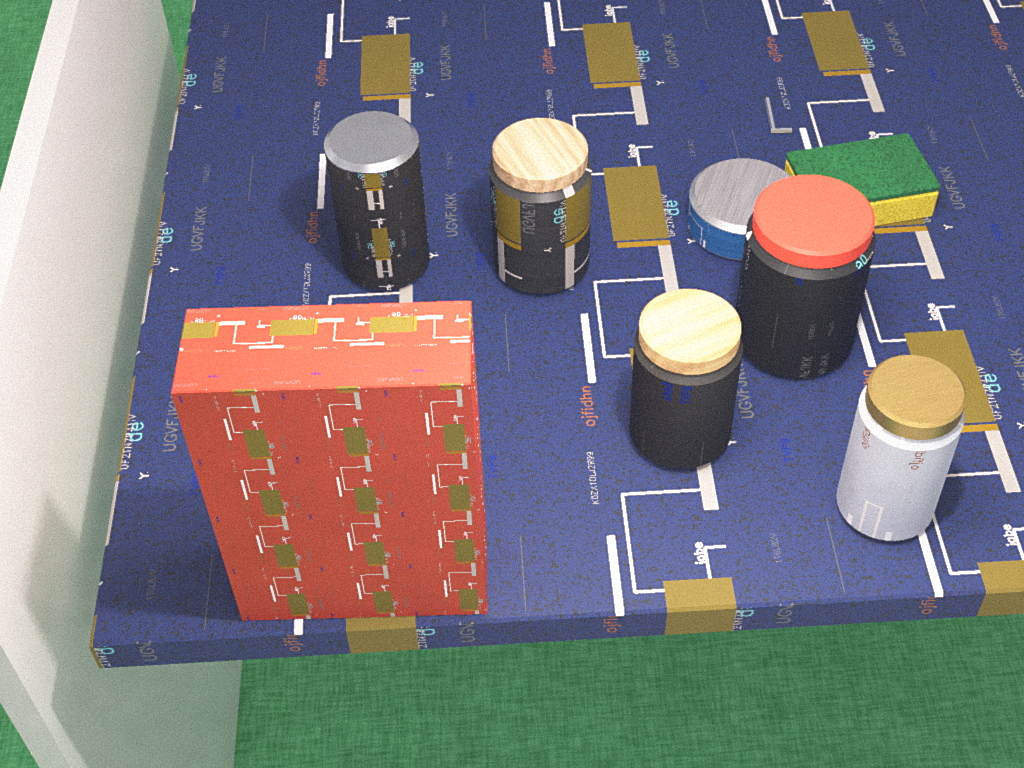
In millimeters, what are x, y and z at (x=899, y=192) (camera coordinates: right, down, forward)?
(291, -144, 1075)

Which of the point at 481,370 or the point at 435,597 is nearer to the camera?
the point at 435,597

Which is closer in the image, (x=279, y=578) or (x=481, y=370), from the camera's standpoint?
(x=279, y=578)

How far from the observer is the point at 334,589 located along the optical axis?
0.85m

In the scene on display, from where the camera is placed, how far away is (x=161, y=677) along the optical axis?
1.24m

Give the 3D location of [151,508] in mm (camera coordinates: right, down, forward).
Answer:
(-237, 82, 938)

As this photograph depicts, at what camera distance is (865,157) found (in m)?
1.10

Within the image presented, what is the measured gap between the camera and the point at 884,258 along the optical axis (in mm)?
1074

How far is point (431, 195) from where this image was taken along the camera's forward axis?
1134mm

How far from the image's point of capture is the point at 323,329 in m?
0.74

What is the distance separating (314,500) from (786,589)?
0.990 ft

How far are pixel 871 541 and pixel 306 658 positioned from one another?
0.88 m

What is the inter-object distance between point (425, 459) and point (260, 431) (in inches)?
3.47

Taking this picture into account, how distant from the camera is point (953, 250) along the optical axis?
1.08m

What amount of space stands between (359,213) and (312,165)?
0.18 metres

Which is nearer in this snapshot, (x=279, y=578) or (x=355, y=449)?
(x=355, y=449)

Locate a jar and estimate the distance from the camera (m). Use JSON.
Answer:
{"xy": [540, 205], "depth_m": 0.985}

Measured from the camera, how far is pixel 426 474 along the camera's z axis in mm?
771
